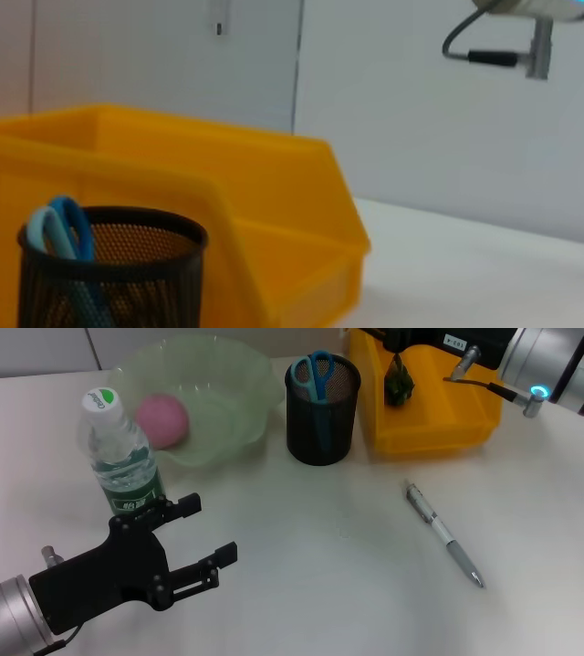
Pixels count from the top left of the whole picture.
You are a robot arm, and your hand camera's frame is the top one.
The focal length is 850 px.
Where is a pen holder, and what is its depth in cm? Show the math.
Pixel: (111, 305)
Edge pixels: (19, 294), (201, 298)
Size in pixels = √((201 − 19)² + (298 − 294)²) = 182 px
Physical size ≈ 7.6 cm
Depth = focal length × physical size / size in pixels = 850 × 7.6 / 182 = 35.5 cm
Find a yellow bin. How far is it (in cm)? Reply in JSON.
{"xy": [218, 211], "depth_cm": 41.7}
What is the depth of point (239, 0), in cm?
79.1
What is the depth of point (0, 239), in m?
0.494
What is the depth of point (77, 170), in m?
0.459
